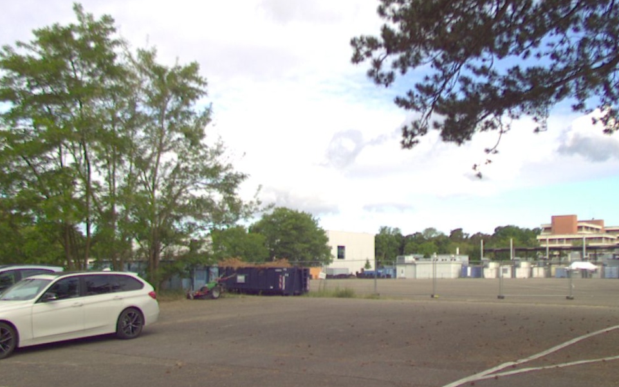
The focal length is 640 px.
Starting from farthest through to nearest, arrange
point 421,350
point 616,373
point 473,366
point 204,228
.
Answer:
point 204,228 → point 421,350 → point 473,366 → point 616,373

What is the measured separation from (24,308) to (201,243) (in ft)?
47.1

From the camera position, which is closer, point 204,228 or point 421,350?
point 421,350

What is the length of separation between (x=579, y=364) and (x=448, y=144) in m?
5.55

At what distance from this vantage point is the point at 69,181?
2005cm

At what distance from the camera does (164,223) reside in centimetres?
2400

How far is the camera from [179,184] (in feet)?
96.3

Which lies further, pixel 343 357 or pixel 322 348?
pixel 322 348

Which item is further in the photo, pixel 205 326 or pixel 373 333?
pixel 205 326

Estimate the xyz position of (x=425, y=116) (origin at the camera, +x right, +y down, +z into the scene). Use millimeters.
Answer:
(2102, -1353, 11787)

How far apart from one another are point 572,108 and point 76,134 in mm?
14392

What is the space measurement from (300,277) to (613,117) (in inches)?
898

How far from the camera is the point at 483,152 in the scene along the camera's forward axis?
12.5 metres

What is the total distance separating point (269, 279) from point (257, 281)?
90 centimetres

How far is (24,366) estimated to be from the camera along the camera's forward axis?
10408mm

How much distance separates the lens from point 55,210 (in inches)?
772

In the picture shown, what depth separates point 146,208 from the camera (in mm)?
22310

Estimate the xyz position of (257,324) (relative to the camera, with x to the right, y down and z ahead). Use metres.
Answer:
(-1.31, 3.19, 15.88)

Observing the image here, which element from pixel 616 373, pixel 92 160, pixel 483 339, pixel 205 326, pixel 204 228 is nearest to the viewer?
pixel 616 373

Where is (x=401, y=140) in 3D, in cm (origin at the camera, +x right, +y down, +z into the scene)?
(165, -92, 1165)

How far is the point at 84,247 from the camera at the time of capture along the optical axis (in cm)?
2354

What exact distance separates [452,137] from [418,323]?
4.50 m

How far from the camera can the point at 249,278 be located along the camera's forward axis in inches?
1422
